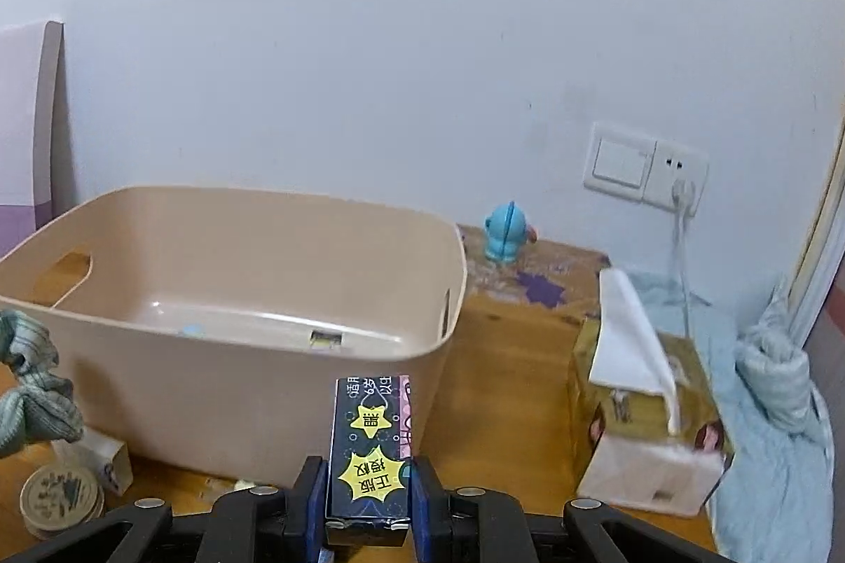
Query: Please work out how wide the star-printed box at (372, 442) is. I need it in inches. Reply in plain English.
Result: Around 0.8 inches across.
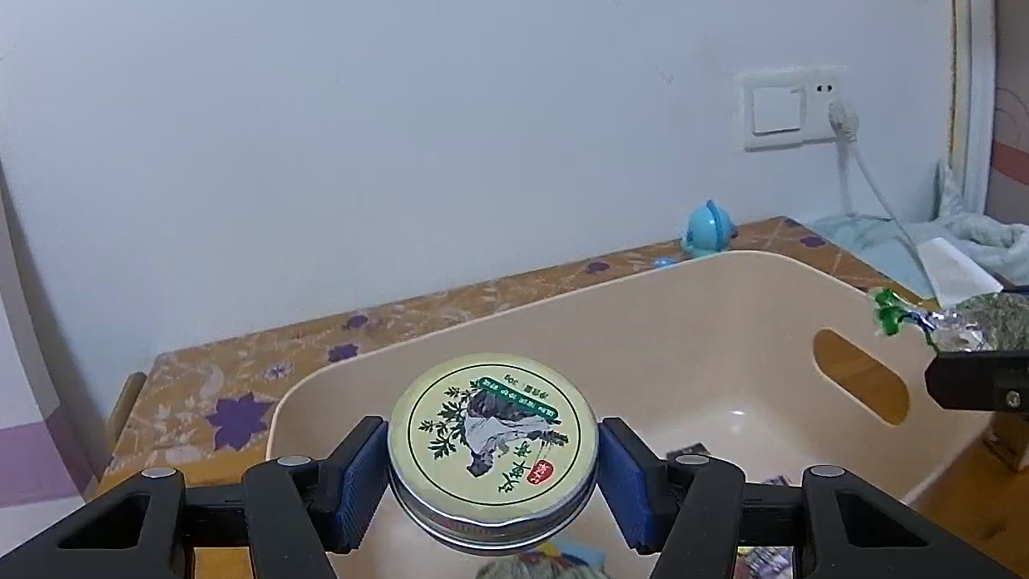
Query: Please work out how wide the round tin is. I need it in inches. Reply in plain English.
Result: Around 1.7 inches across.
